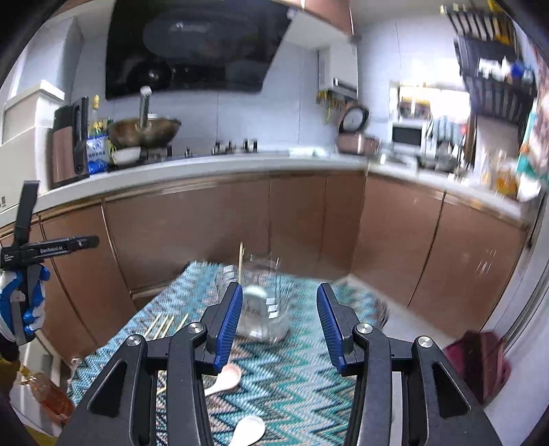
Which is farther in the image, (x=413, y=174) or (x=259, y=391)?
(x=413, y=174)

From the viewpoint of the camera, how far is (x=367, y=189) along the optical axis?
106.7 cm

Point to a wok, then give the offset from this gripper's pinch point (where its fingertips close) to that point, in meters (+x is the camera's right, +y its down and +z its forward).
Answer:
(144, 132), offset (-0.468, -0.387, 0.433)

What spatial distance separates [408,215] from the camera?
88.9 cm

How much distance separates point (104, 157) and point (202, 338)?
915mm

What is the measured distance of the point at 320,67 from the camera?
3.941ft

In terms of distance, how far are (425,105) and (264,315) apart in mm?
1644

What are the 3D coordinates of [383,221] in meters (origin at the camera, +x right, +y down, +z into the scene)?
(0.547, -0.065, 1.025)

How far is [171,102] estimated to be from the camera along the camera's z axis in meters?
0.866

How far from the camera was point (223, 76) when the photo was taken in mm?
872

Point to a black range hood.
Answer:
(192, 48)

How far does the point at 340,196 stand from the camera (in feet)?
3.241

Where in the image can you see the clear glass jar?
(263, 309)

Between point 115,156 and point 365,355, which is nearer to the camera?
point 365,355

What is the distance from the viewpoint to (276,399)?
0.285m

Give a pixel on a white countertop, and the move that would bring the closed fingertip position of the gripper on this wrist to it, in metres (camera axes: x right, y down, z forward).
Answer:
[206, 168], offset (-0.222, -0.233, 0.463)

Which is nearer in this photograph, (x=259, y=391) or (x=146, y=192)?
(x=259, y=391)

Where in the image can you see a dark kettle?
[70,142]

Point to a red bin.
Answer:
[480,364]

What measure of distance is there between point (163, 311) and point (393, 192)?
1070 millimetres

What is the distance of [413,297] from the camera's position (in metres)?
0.921

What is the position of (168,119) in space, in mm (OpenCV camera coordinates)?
(-397, -412, 605)

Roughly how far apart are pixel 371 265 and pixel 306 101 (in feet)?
3.931
